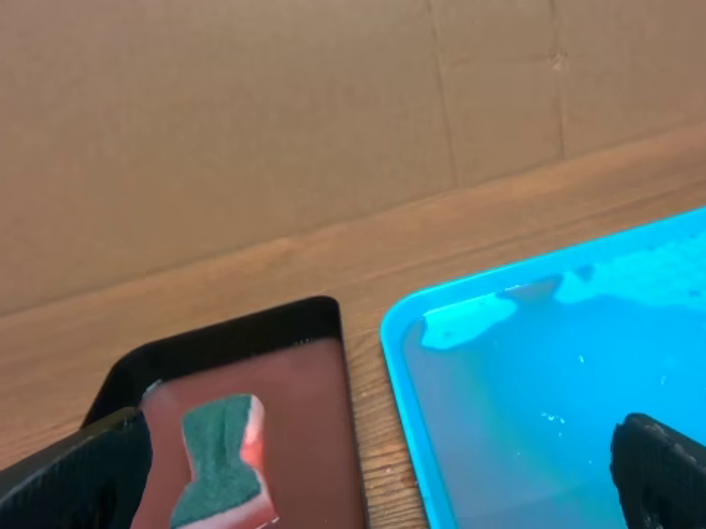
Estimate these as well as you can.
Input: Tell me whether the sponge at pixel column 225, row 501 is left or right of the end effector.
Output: Left
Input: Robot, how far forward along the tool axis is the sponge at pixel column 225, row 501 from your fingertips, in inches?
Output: 3.9 inches
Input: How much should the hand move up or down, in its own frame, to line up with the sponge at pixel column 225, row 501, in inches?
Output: Down 5.9 inches
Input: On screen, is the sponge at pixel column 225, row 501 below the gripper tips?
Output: Yes
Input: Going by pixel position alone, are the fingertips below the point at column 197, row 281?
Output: Yes
